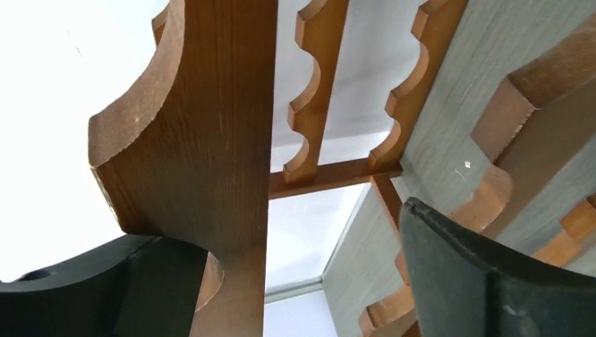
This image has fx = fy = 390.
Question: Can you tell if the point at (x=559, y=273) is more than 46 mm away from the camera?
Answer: yes

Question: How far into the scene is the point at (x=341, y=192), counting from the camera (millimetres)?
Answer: 638 mm

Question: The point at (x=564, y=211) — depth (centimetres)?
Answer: 27.0 cm

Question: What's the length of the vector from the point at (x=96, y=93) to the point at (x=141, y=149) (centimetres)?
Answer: 30.7 cm

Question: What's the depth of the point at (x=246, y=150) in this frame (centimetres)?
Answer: 10.5 cm

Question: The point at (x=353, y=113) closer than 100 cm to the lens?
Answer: yes

